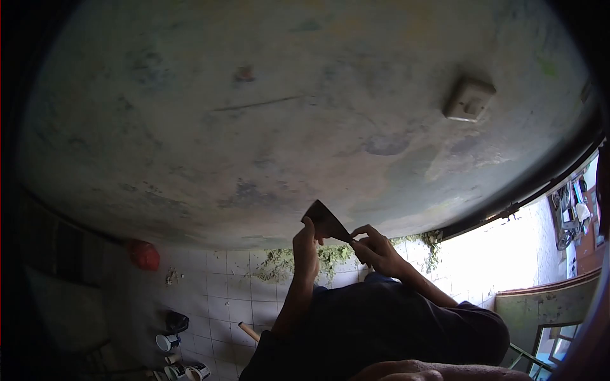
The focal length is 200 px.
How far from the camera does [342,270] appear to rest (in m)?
1.43

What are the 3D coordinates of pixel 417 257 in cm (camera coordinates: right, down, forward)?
(88.2, 55.5, 140.9)

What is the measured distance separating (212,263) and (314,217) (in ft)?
4.85

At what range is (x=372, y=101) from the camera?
0.753 ft

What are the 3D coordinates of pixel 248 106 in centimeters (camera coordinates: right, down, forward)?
(-8.2, -10.7, 22.2)

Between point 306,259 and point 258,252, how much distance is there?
1.23m

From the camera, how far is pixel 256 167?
36.2 cm

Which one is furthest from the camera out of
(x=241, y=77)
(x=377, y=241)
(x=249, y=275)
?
(x=249, y=275)

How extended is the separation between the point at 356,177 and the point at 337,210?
0.25 metres

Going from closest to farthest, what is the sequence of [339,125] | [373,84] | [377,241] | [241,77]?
[241,77] < [373,84] < [339,125] < [377,241]

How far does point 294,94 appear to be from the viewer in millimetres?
213

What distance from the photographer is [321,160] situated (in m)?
0.36

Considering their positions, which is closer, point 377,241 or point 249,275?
point 377,241

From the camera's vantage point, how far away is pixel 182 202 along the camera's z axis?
19.98 inches

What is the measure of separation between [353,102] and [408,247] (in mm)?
1542

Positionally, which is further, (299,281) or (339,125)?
(299,281)

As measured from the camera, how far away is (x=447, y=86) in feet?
0.62

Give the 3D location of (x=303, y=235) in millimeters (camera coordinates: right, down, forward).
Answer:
(-21, 98, 422)

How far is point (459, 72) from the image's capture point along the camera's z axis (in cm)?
15.9

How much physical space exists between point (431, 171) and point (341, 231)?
26.9 cm

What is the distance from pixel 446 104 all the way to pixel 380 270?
1.081ft

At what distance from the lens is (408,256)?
1.42 m
